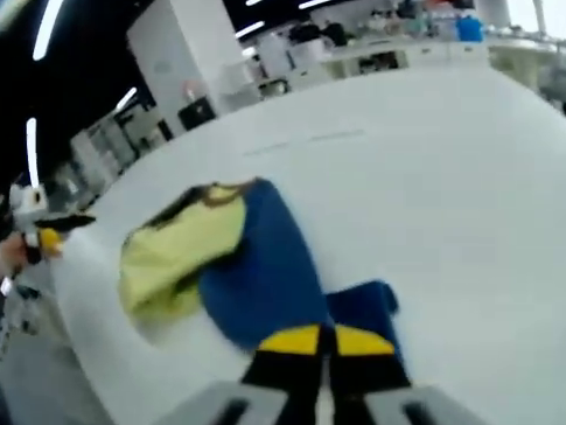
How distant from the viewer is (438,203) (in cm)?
22.2

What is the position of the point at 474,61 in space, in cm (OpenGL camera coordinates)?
(161.5, 136.9, -135.0)

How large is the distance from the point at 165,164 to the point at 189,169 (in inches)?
14.37

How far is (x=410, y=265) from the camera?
0.19m

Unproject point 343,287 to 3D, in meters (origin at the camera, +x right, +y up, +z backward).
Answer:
(0.051, -0.066, -0.200)

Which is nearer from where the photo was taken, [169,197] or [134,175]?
[169,197]

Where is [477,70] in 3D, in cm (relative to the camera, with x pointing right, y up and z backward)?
(64.8, 50.4, -53.8)

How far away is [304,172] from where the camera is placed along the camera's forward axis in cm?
38.9

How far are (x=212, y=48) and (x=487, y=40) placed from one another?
312.6cm

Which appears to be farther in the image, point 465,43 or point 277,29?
point 277,29

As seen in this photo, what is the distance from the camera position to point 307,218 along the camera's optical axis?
0.966 ft

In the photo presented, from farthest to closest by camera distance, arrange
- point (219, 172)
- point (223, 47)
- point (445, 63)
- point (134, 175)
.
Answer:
point (223, 47), point (445, 63), point (134, 175), point (219, 172)

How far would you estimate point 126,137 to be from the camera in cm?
511.1

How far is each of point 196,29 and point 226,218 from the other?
3087 millimetres

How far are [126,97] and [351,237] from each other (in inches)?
251.50

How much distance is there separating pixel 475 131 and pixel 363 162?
20.4 centimetres

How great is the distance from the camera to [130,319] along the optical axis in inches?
11.20

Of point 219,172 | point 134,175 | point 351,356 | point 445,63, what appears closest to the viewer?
point 351,356

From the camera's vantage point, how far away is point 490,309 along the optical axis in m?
0.12

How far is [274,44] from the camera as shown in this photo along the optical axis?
2.06 metres

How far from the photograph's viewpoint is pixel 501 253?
14.5 centimetres

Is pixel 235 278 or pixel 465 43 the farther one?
pixel 465 43

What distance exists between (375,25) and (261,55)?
417.8 centimetres
